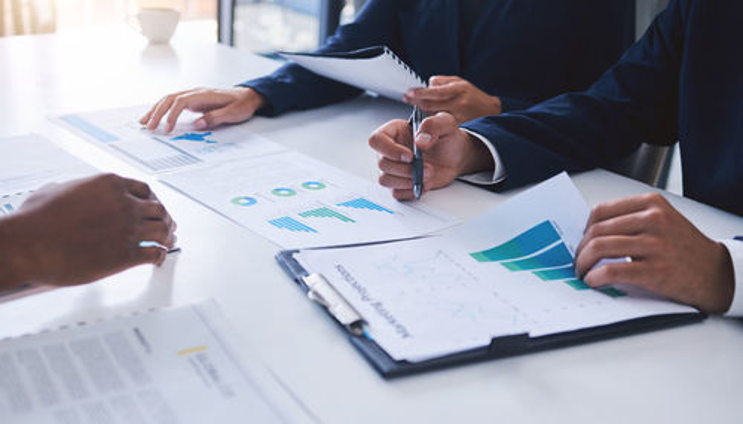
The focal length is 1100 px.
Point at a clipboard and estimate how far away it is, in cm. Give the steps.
Position in the image: (462, 357)
Opposite edges: (278, 262), (703, 319)
Size in pixels = √((703 - 278)² + (319 - 262)²) = 429 px
True size ≈ 38.1 cm
Depth = focal length × true size / size in pixels = 1100 × 38.1 / 429 = 97.7 cm
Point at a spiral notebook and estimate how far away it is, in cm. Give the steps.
Position in the image: (363, 70)
Opposite edges: (280, 54), (424, 82)
Size in pixels = √((424 - 280)² + (82 - 54)²) = 147 px
True size ≈ 19.9 cm
Depth = focal length × true size / size in pixels = 1100 × 19.9 / 147 = 148.9 cm
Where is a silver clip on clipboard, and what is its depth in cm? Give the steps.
Position in the image: (333, 302)
Opposite edges: (306, 275), (363, 332)
Size in pixels = √((363 - 306)² + (332 - 275)²) = 81 px
True size ≈ 7.2 cm
Depth = focal length × true size / size in pixels = 1100 × 7.2 / 81 = 97.8 cm
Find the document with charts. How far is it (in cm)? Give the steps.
Position in the image: (482, 281)
Opposite edges: (306, 270), (693, 308)
Size in pixels = √((693 - 306)² + (308 - 270)²) = 389 px
True size ≈ 36.9 cm
Depth = focal length × true size / size in pixels = 1100 × 36.9 / 389 = 104.3 cm
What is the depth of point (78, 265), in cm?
99.7
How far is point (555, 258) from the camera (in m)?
1.10
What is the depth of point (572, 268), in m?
1.09
